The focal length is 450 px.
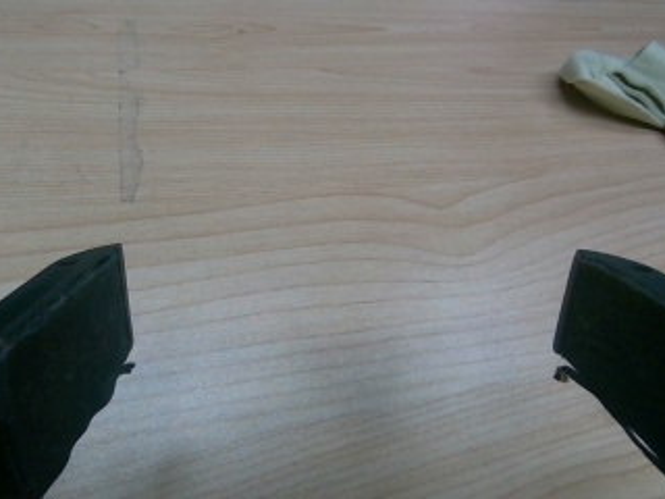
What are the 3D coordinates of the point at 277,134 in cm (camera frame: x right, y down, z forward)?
(-2.5, -5.3, 20.4)

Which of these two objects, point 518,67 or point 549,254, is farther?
point 518,67

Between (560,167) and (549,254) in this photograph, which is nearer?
(549,254)

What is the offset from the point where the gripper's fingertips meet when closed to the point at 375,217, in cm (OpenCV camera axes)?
(1.5, -2.0, 6.4)

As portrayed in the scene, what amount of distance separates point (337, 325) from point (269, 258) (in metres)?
0.034

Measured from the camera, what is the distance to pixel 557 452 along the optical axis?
12.7 cm

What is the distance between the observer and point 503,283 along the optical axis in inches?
6.46

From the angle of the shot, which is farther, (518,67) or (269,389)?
(518,67)

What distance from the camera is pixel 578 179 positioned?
21.4 centimetres

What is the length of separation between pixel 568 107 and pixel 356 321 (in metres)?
0.199

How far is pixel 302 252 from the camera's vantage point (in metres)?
0.160

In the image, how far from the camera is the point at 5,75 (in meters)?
0.204

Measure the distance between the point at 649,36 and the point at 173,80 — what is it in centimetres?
35.7

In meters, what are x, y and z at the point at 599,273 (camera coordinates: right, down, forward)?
(0.048, 0.004, 0.085)

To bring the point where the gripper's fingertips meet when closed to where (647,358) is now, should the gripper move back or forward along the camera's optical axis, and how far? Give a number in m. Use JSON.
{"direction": "back", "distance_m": 0.037}

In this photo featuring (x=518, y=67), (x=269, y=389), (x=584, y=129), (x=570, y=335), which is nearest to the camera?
(x=570, y=335)

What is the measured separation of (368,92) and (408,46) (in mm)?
69

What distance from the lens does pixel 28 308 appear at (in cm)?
6.1

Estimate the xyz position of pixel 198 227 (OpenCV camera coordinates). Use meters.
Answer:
(-0.049, -0.008, 0.161)

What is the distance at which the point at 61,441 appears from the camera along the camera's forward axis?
0.064 meters

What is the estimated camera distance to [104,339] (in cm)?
7.7

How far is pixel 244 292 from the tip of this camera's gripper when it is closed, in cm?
4.4

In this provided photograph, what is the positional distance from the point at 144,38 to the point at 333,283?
0.630ft

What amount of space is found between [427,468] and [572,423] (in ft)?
0.153

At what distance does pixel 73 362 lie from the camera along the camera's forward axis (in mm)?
68

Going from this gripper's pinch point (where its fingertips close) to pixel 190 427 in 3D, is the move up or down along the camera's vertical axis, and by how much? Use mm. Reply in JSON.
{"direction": "down", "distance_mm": 39}

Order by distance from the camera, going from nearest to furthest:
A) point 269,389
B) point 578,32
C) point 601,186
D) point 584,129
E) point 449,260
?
point 269,389
point 449,260
point 601,186
point 584,129
point 578,32
